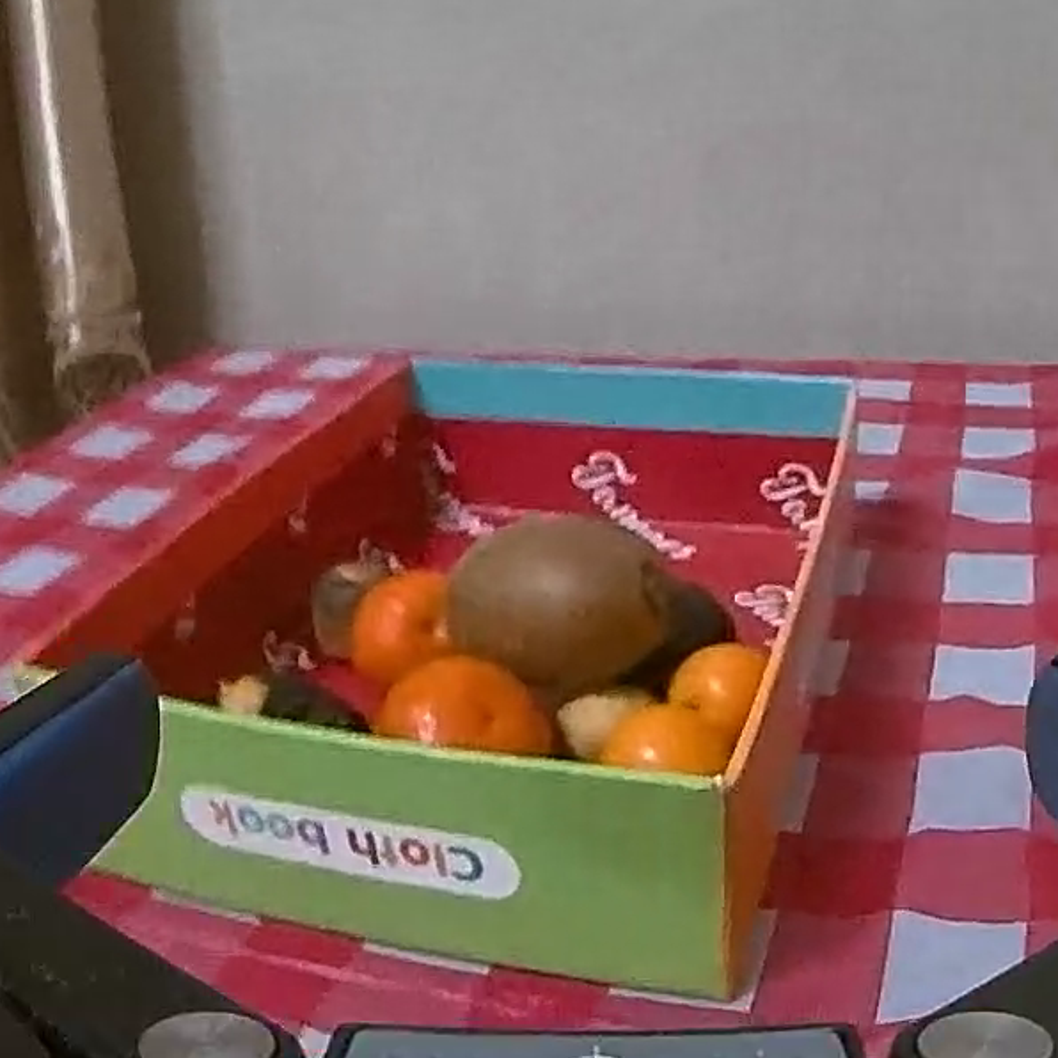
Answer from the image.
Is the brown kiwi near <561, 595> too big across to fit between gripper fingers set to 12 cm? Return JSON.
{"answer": false}

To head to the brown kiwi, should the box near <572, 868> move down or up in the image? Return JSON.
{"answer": "up"}

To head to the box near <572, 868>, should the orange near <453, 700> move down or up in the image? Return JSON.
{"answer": "down"}

